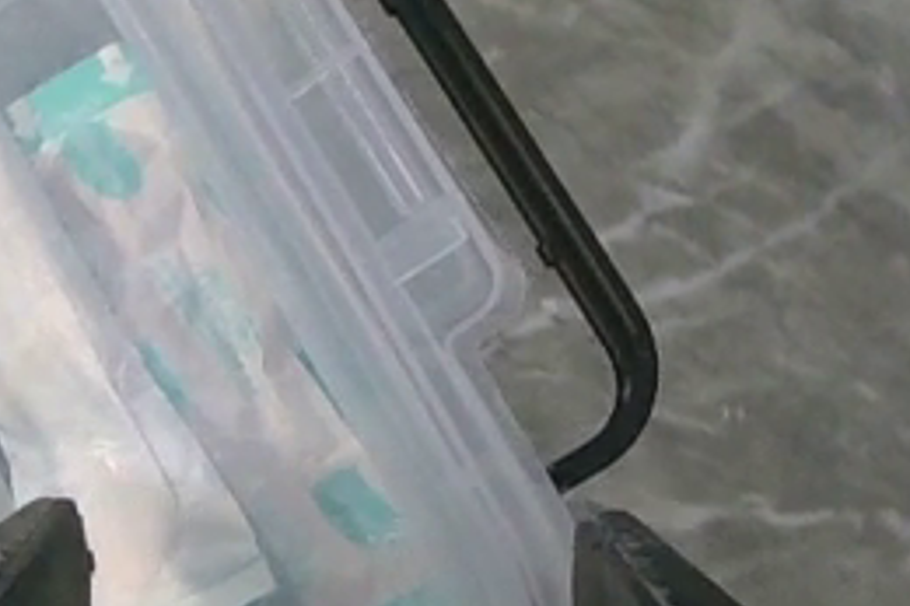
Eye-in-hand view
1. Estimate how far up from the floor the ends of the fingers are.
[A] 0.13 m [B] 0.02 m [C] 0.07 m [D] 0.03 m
A
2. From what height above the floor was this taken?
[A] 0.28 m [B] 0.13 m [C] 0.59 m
A
